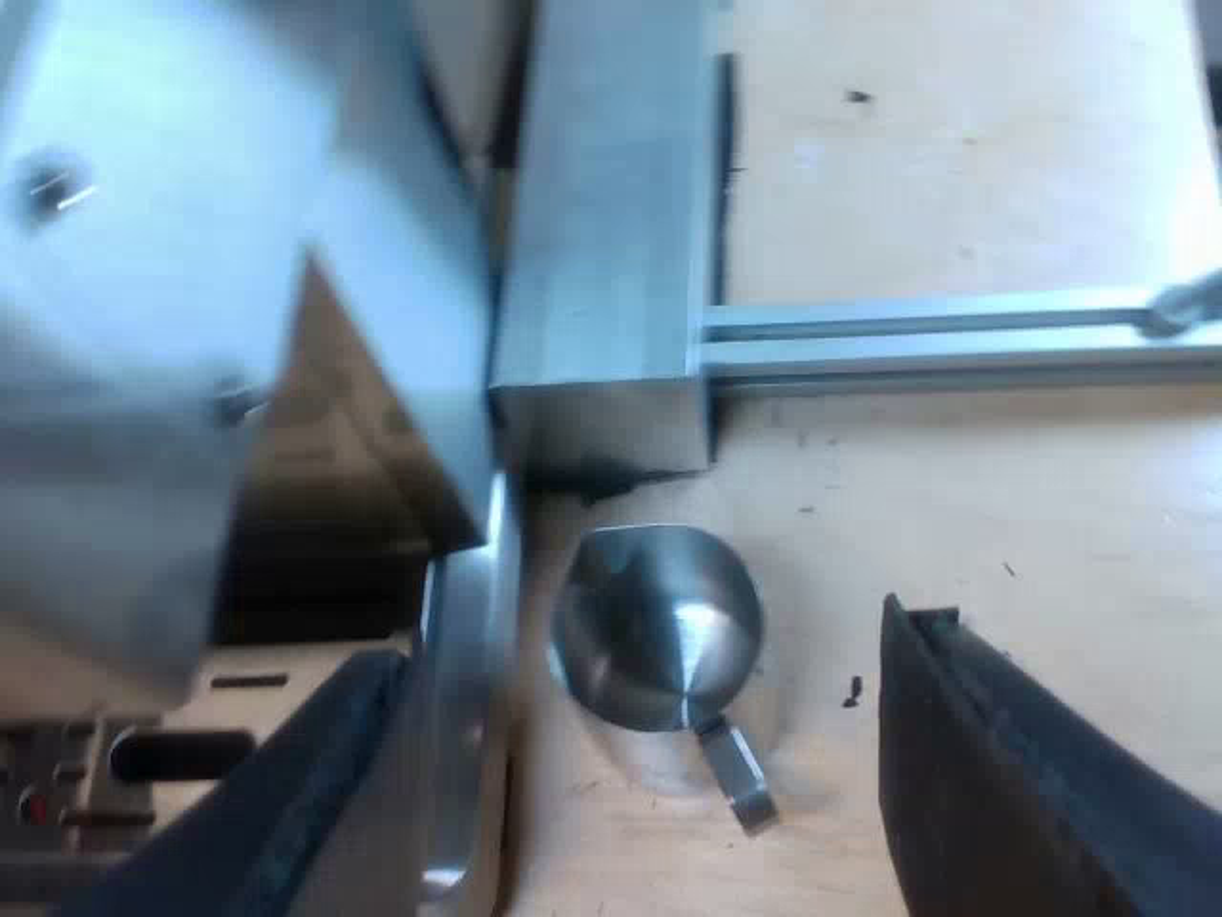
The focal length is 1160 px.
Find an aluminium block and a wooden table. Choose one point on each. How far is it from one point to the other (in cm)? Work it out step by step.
Aluminium block: at (602, 230), depth ≈ 47.2 cm
Wooden table: at (993, 535), depth ≈ 46.8 cm
Offset in the image plane ≈ 19.9 cm
Depth offset = 47.2 − 46.8 = 0.4 cm
Distance = √(offset in the image plane² + depth offset²) = √(19.9² + 0.4²) = 19.9 cm
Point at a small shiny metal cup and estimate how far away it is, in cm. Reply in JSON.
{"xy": [659, 616], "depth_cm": 42.6}
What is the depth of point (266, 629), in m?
0.440
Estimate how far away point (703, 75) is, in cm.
51.1
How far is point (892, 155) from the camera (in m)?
0.565
